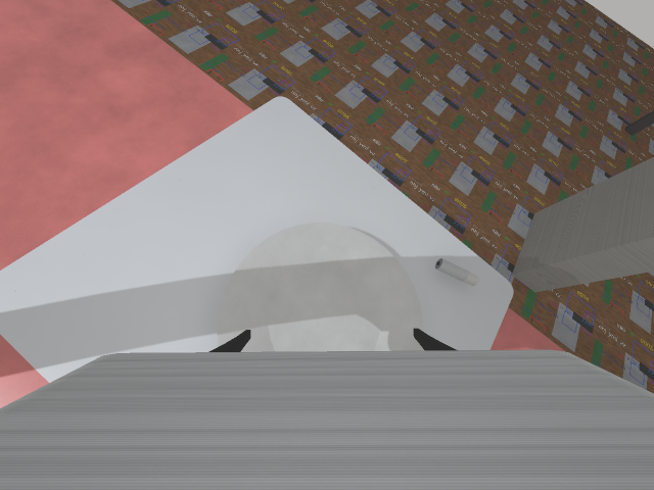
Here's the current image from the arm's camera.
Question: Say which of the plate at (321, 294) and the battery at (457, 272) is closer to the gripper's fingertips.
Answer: The plate — that one's closer.

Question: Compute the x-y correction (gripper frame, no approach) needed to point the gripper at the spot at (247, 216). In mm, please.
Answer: Shift it 92 mm to the left and 83 mm up.

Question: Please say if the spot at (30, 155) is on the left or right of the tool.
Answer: It's left for the spot at (30, 155).

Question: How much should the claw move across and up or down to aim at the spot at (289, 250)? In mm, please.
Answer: Move 43 mm to the left and 47 mm up to align with the spot at (289, 250).

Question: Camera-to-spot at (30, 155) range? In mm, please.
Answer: The spot at (30, 155) sits about 252 mm away.

